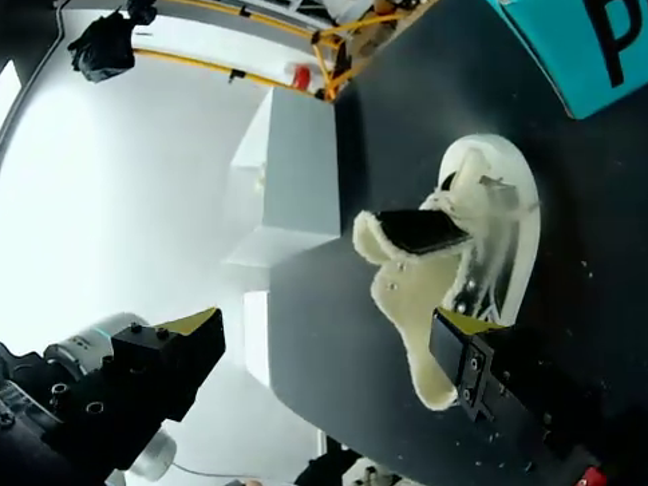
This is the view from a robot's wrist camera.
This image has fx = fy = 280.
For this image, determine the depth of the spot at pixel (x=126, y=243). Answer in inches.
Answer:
52.3 inches
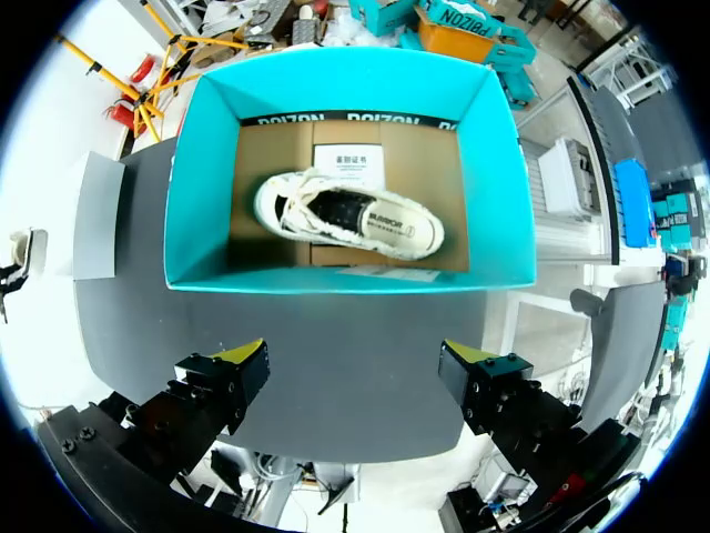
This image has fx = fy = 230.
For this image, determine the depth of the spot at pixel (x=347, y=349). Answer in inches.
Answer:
13.9 inches
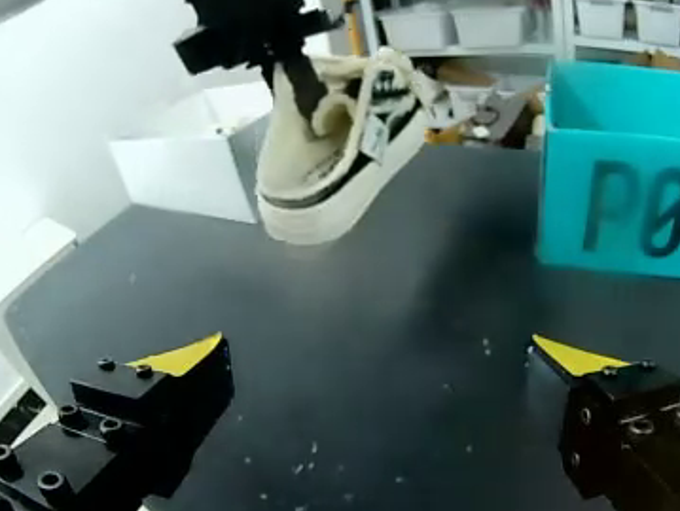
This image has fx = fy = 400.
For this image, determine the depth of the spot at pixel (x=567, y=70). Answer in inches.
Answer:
18.7 inches
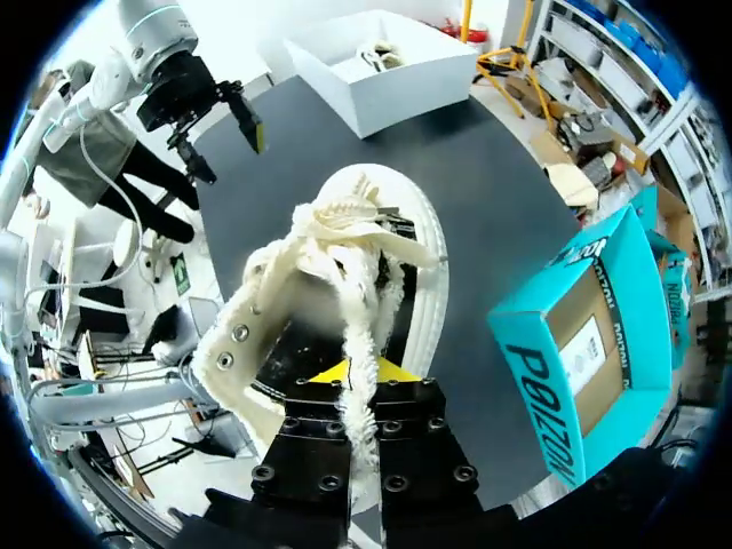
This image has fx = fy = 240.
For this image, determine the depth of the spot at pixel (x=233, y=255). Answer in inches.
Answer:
16.0 inches
